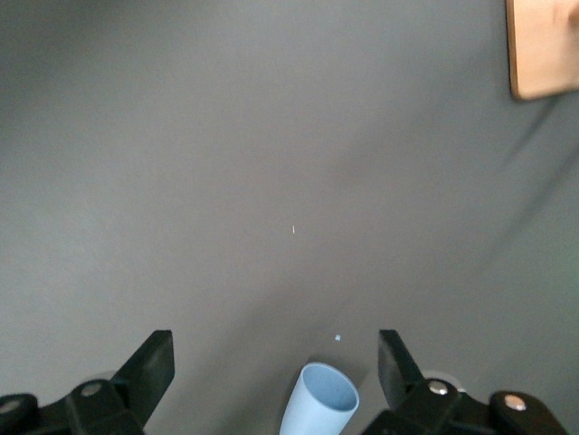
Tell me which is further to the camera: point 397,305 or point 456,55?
point 397,305

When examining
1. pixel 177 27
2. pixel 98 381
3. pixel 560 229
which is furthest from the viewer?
pixel 560 229

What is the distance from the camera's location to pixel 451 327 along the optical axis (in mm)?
485

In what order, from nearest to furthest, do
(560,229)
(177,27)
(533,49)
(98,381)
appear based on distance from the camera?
(98,381) < (177,27) < (533,49) < (560,229)

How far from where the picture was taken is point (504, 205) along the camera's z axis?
455mm

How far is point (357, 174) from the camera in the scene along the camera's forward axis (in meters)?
0.423

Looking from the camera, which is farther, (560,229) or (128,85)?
(560,229)

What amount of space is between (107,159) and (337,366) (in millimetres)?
387

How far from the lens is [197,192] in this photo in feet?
1.328

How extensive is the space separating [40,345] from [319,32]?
19.39 inches

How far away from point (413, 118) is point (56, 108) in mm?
399

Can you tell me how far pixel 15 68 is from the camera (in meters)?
0.356

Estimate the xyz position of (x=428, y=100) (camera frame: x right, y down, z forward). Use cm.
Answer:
(16.2, -14.1, 41.4)

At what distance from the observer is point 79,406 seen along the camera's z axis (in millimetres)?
98

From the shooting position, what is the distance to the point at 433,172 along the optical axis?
43.4 centimetres

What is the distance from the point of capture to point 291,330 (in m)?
0.456

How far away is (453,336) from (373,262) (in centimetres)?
16.9

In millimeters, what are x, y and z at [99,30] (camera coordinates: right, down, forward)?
(-199, -194, 358)

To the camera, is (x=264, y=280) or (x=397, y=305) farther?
(x=397, y=305)

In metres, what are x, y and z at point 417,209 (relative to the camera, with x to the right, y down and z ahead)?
(0.159, -0.011, 0.442)

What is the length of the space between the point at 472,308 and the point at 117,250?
18.48 inches

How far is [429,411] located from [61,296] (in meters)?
0.445

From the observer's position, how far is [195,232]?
16.30 inches
